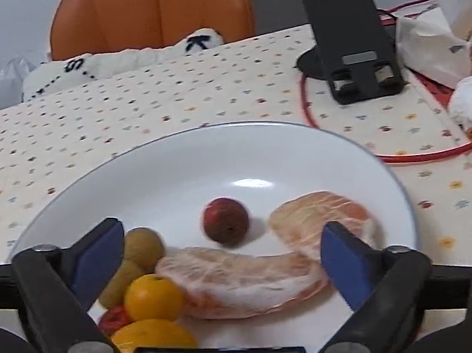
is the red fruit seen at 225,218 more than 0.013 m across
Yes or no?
yes
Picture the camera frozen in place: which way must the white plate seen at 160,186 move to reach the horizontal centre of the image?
right
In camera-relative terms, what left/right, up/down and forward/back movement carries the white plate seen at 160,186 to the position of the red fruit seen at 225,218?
right by 0.041 m, then down by 0.009 m, then back by 0.050 m
